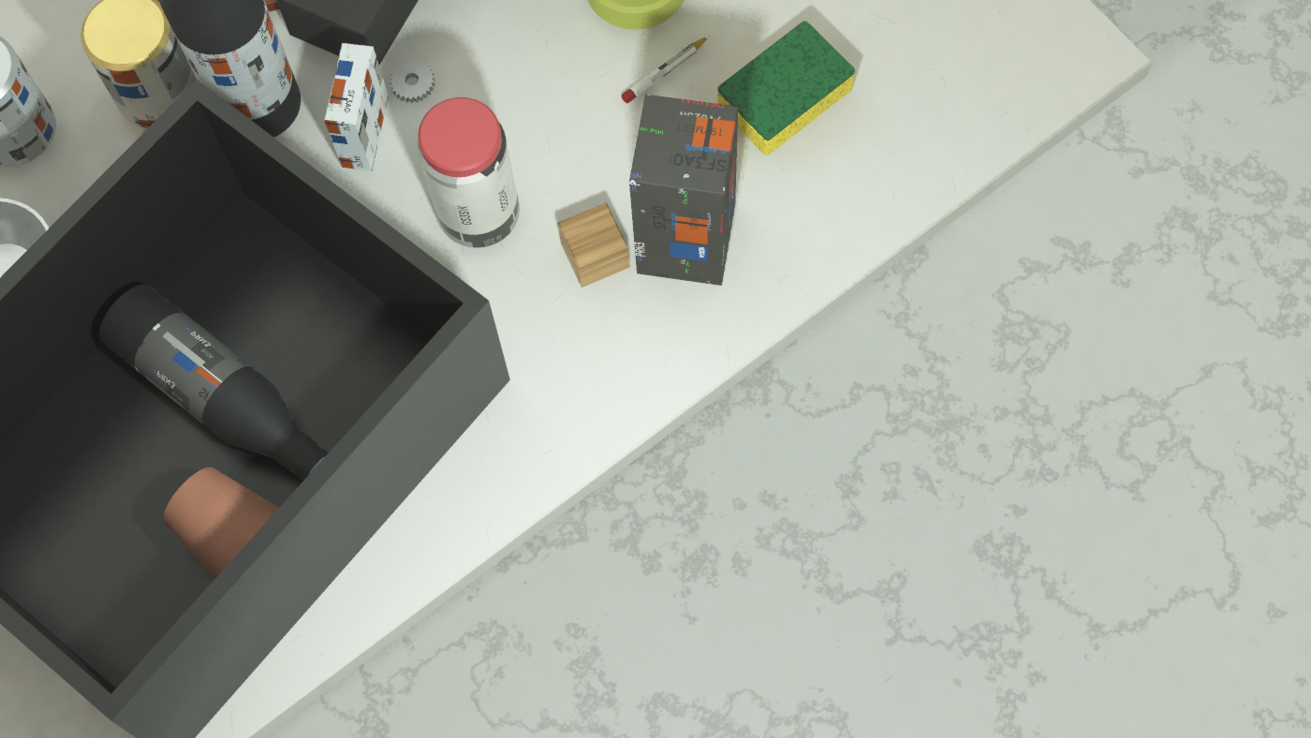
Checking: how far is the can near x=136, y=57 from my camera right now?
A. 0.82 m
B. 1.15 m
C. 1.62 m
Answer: C. 1.62 m
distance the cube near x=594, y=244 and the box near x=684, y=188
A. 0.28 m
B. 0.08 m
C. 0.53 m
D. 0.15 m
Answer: D. 0.15 m
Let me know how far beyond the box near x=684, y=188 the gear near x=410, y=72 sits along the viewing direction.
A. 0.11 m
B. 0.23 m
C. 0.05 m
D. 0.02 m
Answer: B. 0.23 m
